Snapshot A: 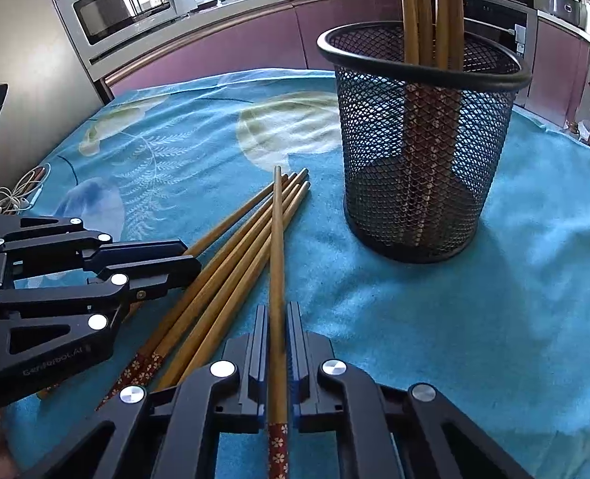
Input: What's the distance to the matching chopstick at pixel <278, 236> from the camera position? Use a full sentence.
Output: From the lens, the matching chopstick at pixel <278, 236> is about 15.4 centimeters away.
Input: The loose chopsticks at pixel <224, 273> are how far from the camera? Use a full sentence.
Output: The z-distance from the camera to the loose chopsticks at pixel <224, 273> is 15.2 centimeters.
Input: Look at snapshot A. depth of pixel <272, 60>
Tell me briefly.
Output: From the lens, pixel <272, 60> is about 87.4 centimeters away.
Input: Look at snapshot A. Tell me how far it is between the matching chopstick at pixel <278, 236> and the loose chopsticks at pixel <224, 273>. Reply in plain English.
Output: Straight-line distance, the matching chopstick at pixel <278, 236> to the loose chopsticks at pixel <224, 273>: 3.5 centimeters.
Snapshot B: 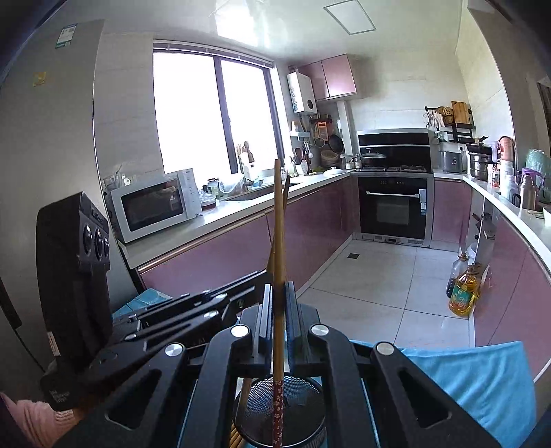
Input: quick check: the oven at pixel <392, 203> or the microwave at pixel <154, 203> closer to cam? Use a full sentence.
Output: Of the microwave at pixel <154, 203> and the oven at pixel <392, 203>, the one nearer the lens is the microwave.
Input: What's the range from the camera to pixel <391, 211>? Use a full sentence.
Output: From where the picture was taken, pixel <391, 211> is about 201.9 centimeters away.
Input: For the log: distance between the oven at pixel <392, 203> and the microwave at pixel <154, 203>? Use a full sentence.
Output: The straight-line distance between the oven at pixel <392, 203> and the microwave at pixel <154, 203> is 211.5 centimeters.
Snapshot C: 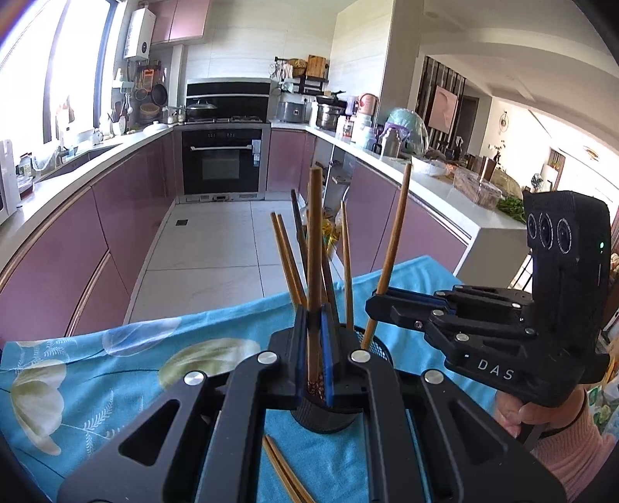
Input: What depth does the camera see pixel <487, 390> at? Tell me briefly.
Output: Along the camera's viewing axis, pixel <487, 390> is 23.7 centimeters out.
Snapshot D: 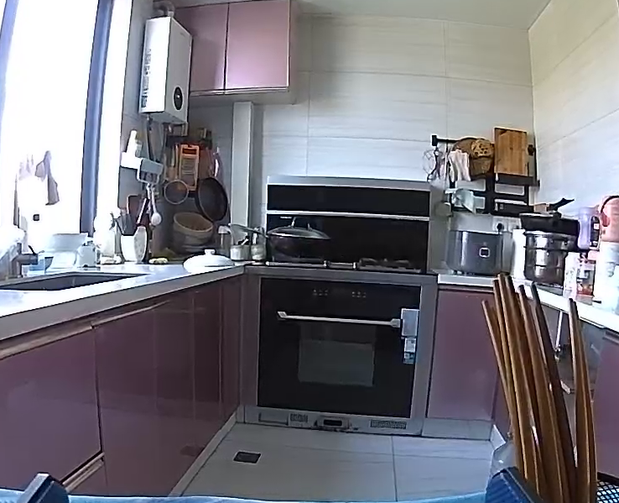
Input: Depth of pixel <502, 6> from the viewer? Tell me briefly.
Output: From the lens, pixel <502, 6> is about 253.5 centimeters away.
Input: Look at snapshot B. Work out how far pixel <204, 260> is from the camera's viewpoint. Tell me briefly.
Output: The z-distance from the camera to pixel <204, 260> is 89.2 centimeters.
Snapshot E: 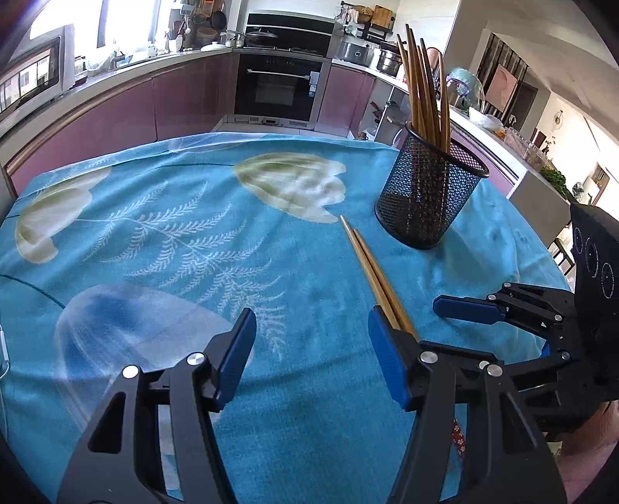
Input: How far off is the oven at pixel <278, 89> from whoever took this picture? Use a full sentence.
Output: Measured from the camera, the oven at pixel <278, 89> is 185.1 centimeters away.
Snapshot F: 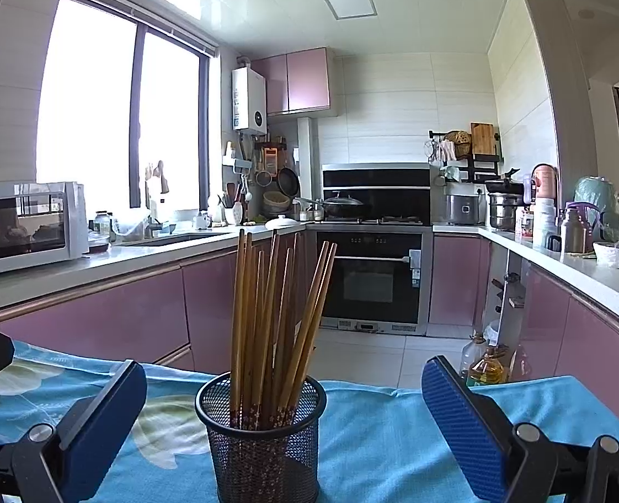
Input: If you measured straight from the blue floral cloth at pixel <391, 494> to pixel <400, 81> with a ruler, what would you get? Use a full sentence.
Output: The actual distance between the blue floral cloth at pixel <391, 494> and pixel <400, 81> is close to 303.5 centimeters.
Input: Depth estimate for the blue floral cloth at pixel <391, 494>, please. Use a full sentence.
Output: The blue floral cloth at pixel <391, 494> has a depth from the camera of 21.7 centimeters.
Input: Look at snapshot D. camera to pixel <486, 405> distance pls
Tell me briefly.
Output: Pixel <486, 405> has a depth from the camera of 235.0 centimeters.
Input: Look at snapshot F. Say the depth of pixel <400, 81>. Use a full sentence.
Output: The distance from the camera to pixel <400, 81> comes out to 263.1 centimeters.
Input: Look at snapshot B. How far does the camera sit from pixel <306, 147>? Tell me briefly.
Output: Pixel <306, 147> has a depth from the camera of 229.8 centimeters.
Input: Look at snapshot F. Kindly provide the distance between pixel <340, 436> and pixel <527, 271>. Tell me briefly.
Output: The distance separating pixel <340, 436> and pixel <527, 271> is roughly 114.3 centimeters.
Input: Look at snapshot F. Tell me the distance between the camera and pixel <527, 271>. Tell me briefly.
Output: In camera coordinates, pixel <527, 271> has a depth of 110.1 centimeters.
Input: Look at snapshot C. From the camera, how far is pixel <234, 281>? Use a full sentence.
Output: The distance from the camera to pixel <234, 281> comes out to 139.5 centimeters.
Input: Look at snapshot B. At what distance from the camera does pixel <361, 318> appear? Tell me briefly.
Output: The distance between the lens and pixel <361, 318> is 126.7 centimeters.
